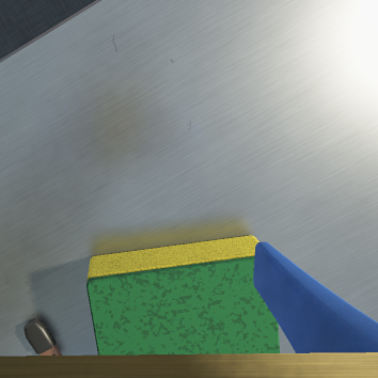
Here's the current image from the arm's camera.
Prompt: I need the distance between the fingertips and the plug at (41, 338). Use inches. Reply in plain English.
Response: The fingertips are 7.2 inches from the plug at (41, 338).

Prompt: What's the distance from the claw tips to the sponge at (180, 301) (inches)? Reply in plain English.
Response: Close to 5.0 inches.

